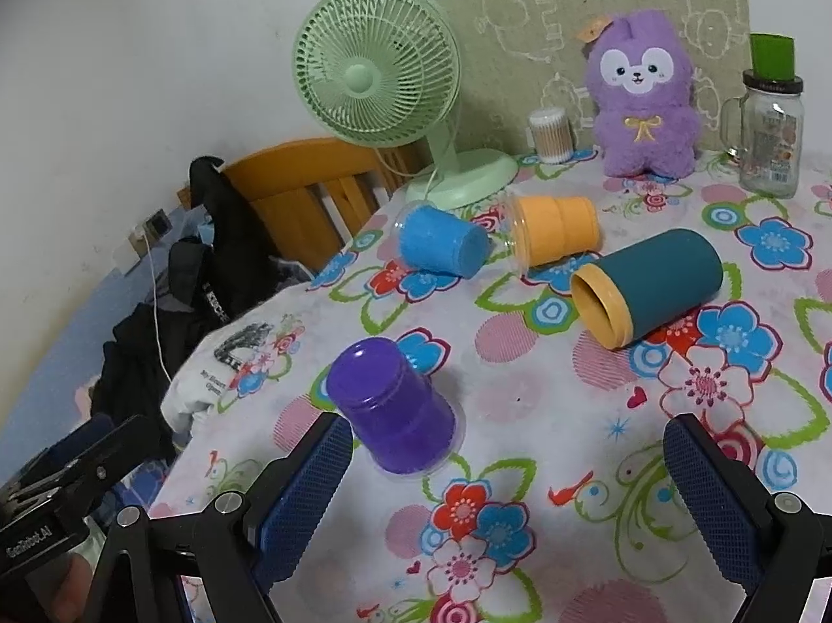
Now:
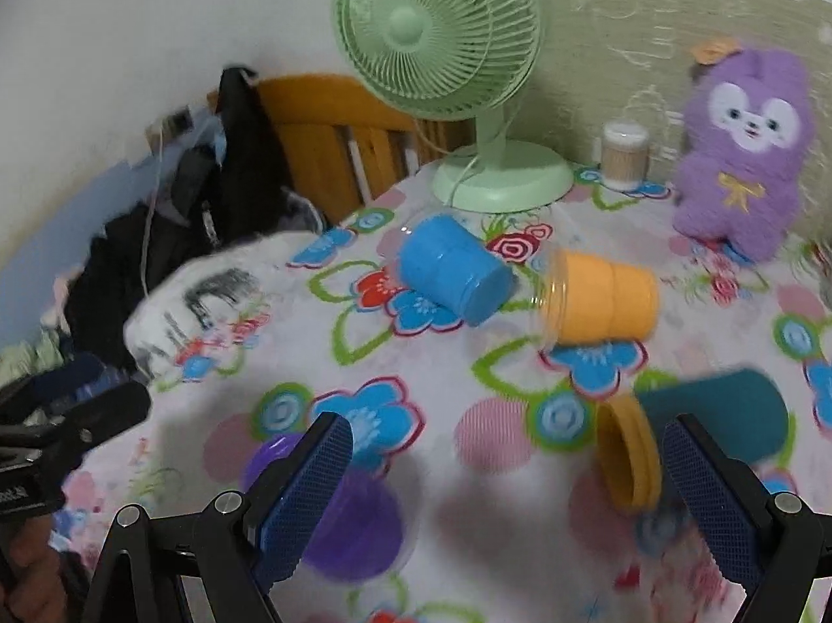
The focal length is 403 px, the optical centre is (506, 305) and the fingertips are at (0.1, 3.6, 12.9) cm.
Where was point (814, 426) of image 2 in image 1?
[755, 268]
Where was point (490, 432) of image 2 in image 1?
[501, 336]
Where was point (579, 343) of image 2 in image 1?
[548, 263]
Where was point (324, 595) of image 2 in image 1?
[402, 493]
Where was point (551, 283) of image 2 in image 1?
[514, 223]
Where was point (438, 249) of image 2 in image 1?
[428, 229]
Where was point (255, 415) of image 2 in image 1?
[312, 393]
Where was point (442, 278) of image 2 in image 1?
[437, 248]
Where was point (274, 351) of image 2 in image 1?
[316, 346]
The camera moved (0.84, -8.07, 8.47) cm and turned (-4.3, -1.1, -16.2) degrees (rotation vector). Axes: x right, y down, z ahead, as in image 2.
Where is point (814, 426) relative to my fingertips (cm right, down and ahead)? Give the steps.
Match in image 1: (755, 268)
Lens distortion: too large to triangulate
Estimated depth ≈ 22.1 cm
Right of the camera ≈ 22.5 cm
Down from the camera ≈ 8.8 cm
Offset = (right, down, depth) − fingertips = (22.5, 8.8, 22.1) − (0.1, 3.6, 12.9) = (22.4, 5.2, 9.2) cm
Between the fingers? no
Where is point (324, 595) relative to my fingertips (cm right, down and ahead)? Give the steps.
Match in image 1: (402, 493)
Lens distortion: too large to triangulate
Estimated depth ≈ 16.7 cm
Right of the camera ≈ -10.3 cm
Down from the camera ≈ 16.5 cm
Offset = (right, down, depth) − fingertips = (-10.3, 16.5, 16.7) − (0.1, 3.6, 12.9) = (-10.4, 12.9, 3.8) cm
Between the fingers? no
